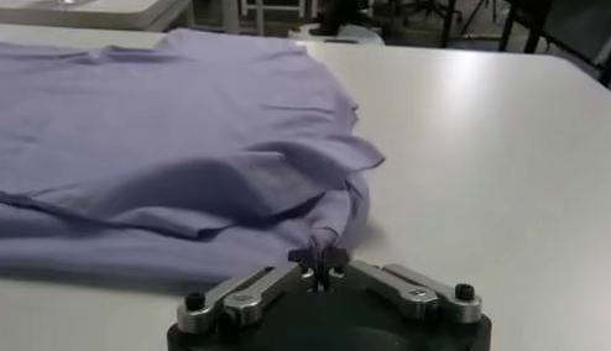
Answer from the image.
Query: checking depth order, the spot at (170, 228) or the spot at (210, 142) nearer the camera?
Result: spot at (170, 228)
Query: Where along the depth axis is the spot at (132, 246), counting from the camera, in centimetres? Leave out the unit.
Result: 23.5
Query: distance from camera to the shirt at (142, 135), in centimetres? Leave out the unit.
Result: 34.0
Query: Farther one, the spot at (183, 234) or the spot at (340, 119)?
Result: spot at (340, 119)
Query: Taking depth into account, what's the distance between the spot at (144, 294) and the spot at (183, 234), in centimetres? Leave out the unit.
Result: 4.2
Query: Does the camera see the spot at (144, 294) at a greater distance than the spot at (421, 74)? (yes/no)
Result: no
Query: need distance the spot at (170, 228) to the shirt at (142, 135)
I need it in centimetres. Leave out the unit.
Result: 12.5
